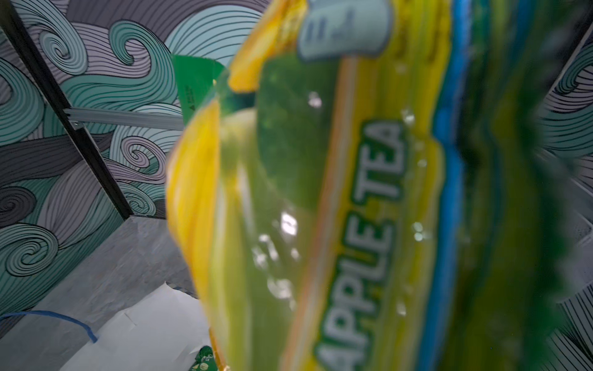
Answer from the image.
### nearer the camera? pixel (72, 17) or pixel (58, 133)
pixel (72, 17)

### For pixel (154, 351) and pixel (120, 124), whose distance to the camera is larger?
pixel (120, 124)

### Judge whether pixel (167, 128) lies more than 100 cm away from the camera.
No.

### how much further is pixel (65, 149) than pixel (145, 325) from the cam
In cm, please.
30

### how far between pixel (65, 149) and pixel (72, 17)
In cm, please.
37

